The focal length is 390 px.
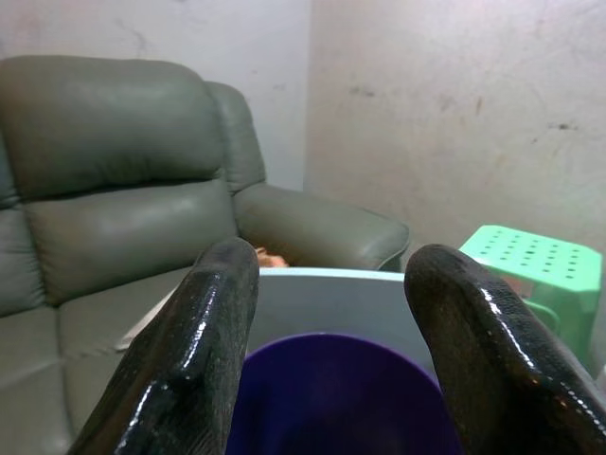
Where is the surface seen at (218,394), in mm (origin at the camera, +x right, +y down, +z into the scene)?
(-15, 29, 66)

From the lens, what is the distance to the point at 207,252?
8.9cm

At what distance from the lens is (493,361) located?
0.06 m

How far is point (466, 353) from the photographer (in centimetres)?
7.1

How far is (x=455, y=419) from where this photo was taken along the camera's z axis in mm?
76

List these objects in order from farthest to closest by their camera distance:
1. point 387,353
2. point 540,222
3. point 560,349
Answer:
point 540,222
point 387,353
point 560,349

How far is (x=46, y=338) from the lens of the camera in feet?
2.57

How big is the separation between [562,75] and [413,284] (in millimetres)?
1065

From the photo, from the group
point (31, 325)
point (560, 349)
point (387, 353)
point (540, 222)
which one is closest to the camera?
point (560, 349)

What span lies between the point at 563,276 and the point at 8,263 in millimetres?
1183

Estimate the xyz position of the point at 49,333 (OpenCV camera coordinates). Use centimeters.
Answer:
(-54.1, 22.3, 80.1)

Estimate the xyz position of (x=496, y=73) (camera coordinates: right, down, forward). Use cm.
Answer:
(50.4, -40.8, 101.1)

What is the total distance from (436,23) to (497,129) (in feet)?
1.20

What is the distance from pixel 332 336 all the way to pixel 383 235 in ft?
1.44

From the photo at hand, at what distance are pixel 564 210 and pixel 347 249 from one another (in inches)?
21.83

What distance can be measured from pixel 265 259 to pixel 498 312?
2.942ft

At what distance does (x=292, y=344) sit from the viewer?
529 mm

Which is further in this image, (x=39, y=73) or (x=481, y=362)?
(x=39, y=73)

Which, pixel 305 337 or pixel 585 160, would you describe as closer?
pixel 305 337

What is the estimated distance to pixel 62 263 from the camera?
0.89m

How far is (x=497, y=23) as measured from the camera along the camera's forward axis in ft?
3.25

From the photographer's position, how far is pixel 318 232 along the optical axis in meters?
0.97
